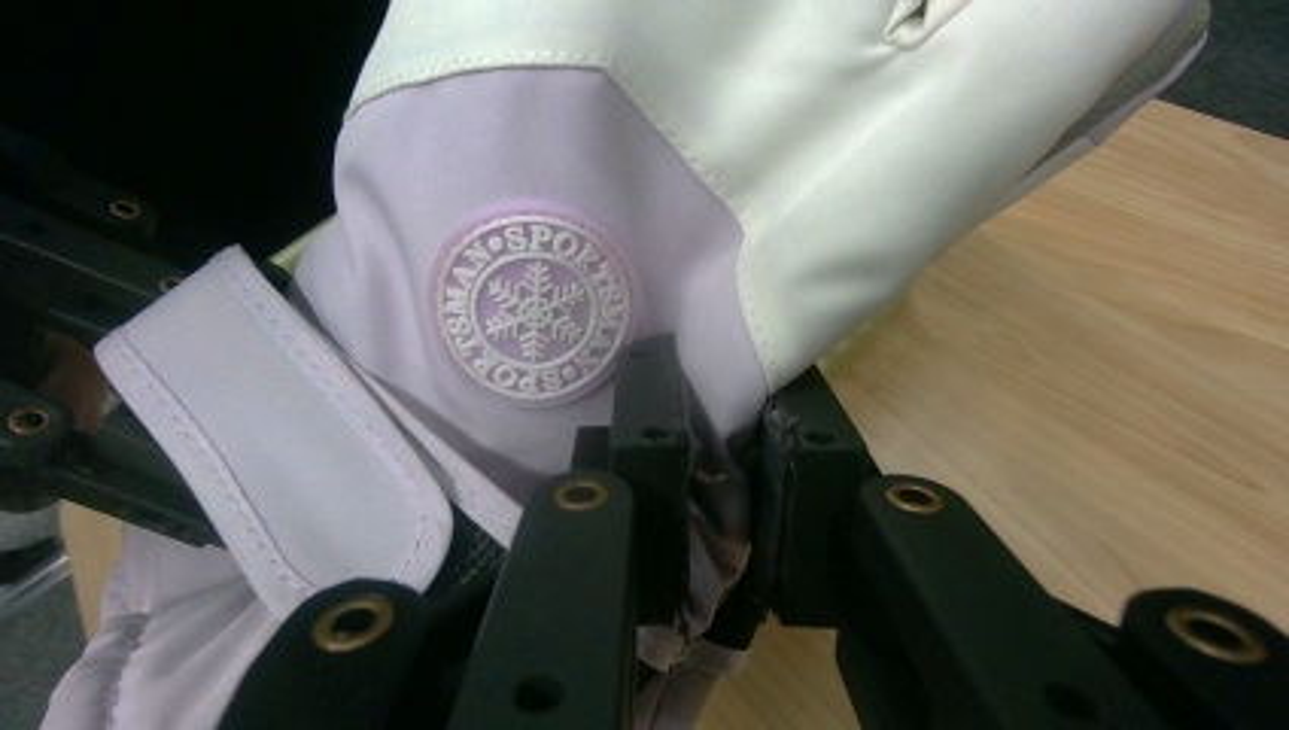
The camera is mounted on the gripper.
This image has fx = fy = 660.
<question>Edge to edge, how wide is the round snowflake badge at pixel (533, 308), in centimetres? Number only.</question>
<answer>2.6</answer>
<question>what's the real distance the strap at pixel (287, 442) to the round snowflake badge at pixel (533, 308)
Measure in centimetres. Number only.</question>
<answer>3.7</answer>
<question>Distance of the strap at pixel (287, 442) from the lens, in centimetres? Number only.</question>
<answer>8.8</answer>
